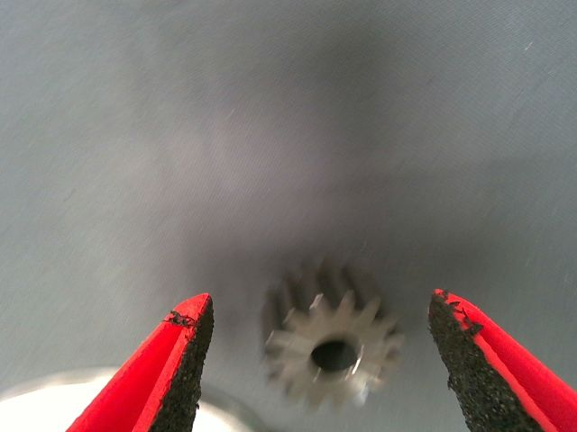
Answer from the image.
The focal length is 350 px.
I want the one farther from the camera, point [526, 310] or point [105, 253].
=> point [526, 310]
